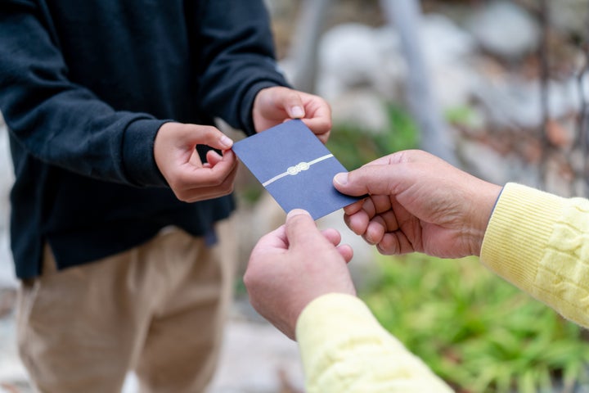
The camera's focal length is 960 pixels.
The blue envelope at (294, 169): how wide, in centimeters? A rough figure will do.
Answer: Close to 7 centimeters.
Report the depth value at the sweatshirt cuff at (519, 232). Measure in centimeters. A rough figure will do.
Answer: Somewhere near 82 centimeters.
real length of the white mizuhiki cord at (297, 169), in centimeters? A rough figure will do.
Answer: I'd guess 7 centimeters.
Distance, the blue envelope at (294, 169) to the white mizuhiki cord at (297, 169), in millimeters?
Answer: About 3 millimeters, straight-line.
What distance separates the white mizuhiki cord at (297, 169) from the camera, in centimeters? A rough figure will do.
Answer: It's about 85 centimeters away.
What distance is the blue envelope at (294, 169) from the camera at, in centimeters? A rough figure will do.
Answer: Looks like 85 centimeters.
